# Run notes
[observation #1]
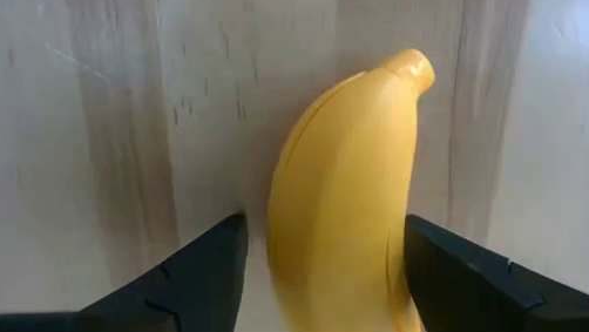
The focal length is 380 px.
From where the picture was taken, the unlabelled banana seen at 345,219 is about 3.4 in away.
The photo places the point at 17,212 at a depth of 3.6 in.
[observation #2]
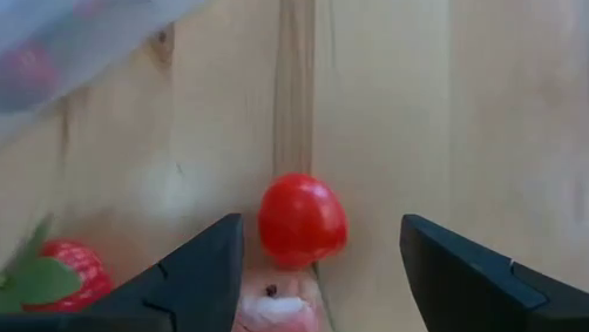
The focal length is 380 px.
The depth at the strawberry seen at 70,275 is 3.9 in.
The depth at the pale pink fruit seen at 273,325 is 4.1 in.
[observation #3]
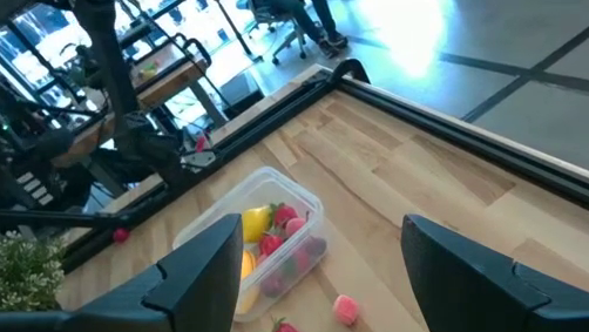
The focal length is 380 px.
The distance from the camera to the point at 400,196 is 18.3 in.
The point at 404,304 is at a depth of 14.1 in.
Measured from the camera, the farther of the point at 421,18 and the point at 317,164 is the point at 421,18.
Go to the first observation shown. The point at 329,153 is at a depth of 3.3 in.
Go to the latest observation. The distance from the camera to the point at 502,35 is 86.8 in.
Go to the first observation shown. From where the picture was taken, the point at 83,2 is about 3.2 in away.
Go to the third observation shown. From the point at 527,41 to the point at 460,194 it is 81.4 in.
